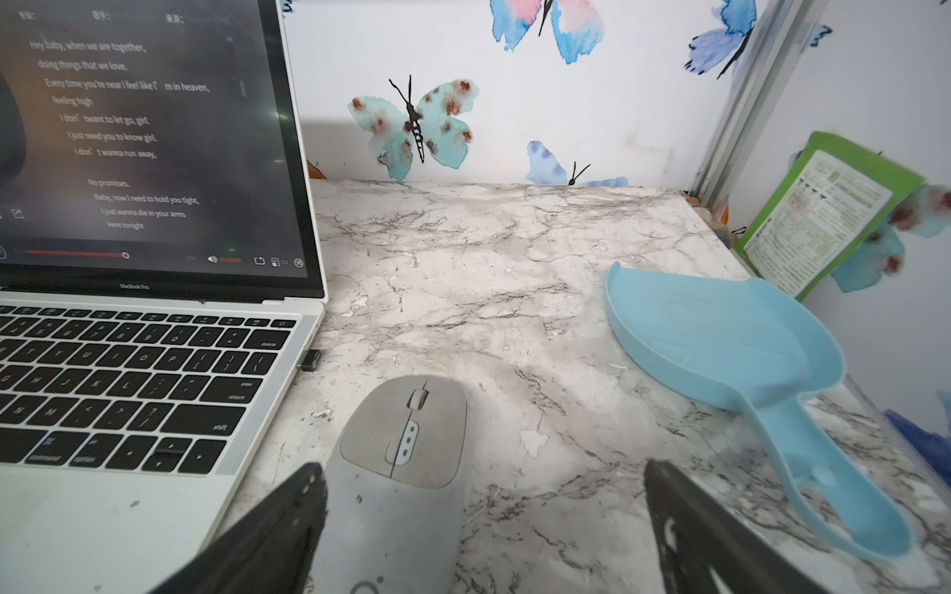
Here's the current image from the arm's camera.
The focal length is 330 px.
Prompt: Determine whether the grey computer mouse seen at (x=388, y=547) is within 4 centimeters of the end-effector fingertips. Format: JSON
Response: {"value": false}

Prompt: For alignment with the blue scoop seen at (x=728, y=341), is a left correction of the hand required? Format: JSON
Response: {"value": false}

Prompt: How far do I need to slide sideways to line up with the laptop seen at (x=163, y=298) (centimeters)? Format: JSON Positive means right.
Response: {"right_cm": -25}

Prompt: Distance from the jaw tips to the blue scoop seen at (x=728, y=341) along the approach axis (centimeters)? Format: JSON
Response: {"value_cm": 13}

Prompt: Would the laptop seen at (x=163, y=298) remain out ahead of the end effector after it moves 30 centimeters forward? Format: JSON
Response: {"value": false}

